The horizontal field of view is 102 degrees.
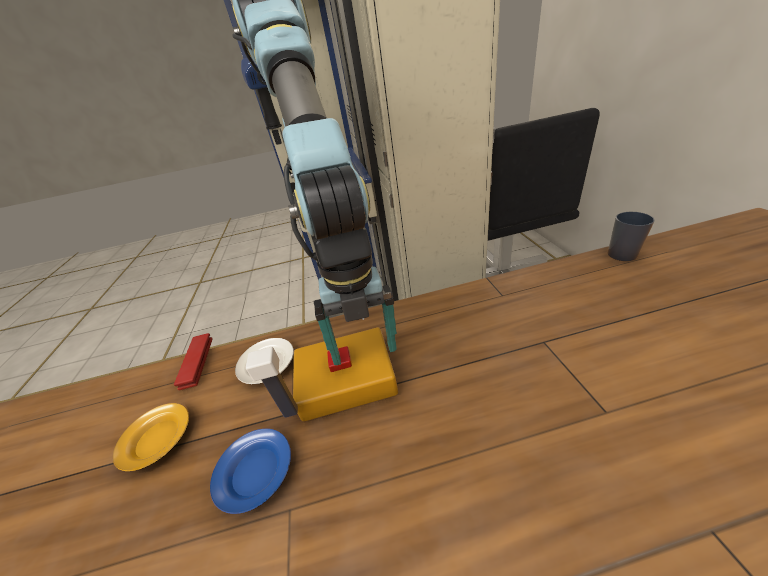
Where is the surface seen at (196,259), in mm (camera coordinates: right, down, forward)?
(-1644, -250, 2750)

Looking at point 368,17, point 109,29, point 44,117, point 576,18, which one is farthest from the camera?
point 44,117

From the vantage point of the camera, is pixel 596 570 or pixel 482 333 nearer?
pixel 596 570

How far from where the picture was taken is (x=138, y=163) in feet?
19.029

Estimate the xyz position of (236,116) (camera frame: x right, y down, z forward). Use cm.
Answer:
(-268.8, -312.6, 571.5)

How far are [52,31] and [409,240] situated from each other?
23.898 feet

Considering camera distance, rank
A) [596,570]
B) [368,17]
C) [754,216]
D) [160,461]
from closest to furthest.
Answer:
[596,570]
[160,461]
[368,17]
[754,216]

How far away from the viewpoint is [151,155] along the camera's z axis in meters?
5.773

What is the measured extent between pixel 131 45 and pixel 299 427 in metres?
7.093

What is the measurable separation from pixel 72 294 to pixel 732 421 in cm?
371.0

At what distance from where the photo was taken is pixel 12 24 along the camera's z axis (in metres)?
4.532

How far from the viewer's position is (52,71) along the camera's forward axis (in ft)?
16.037

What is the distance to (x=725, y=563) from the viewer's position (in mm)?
305

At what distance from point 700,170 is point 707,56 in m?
0.374

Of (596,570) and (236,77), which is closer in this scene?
(596,570)

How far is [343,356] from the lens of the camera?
1.664 ft

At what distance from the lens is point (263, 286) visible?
223.0 centimetres

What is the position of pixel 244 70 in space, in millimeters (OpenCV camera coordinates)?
(-378, -589, 850)

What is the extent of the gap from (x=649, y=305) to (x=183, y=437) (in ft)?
2.770

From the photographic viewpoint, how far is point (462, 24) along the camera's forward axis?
0.590 metres

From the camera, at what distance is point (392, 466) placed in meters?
0.422

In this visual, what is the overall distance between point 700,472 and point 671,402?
0.093 meters

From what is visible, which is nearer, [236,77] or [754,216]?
[754,216]
